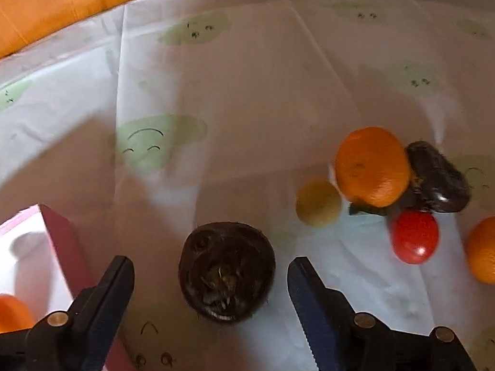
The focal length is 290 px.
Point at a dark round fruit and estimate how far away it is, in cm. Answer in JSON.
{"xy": [226, 268], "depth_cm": 11.8}
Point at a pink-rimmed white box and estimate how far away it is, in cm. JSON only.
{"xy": [32, 258], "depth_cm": 15.6}
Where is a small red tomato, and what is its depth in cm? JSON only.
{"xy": [415, 230], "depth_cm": 11.7}
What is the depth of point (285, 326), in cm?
12.5
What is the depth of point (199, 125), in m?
0.184
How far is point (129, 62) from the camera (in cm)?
22.5
